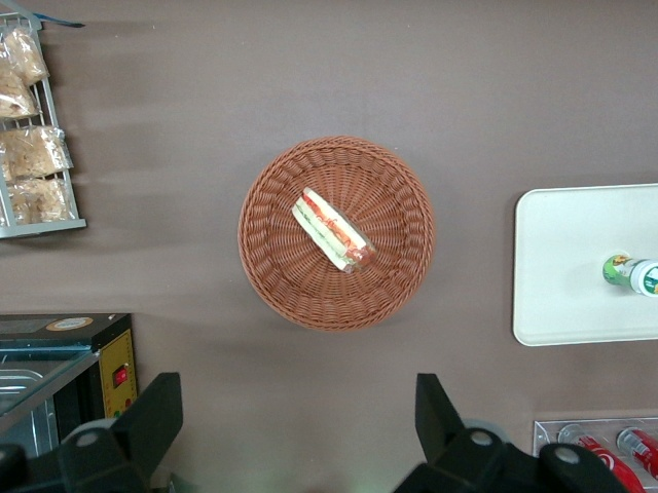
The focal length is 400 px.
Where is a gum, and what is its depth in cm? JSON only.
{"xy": [629, 274], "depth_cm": 57.9}
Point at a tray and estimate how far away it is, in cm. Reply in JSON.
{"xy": [575, 248], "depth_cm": 63.1}
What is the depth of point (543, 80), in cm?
59.1
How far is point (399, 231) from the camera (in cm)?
60.2
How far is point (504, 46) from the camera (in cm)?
58.3
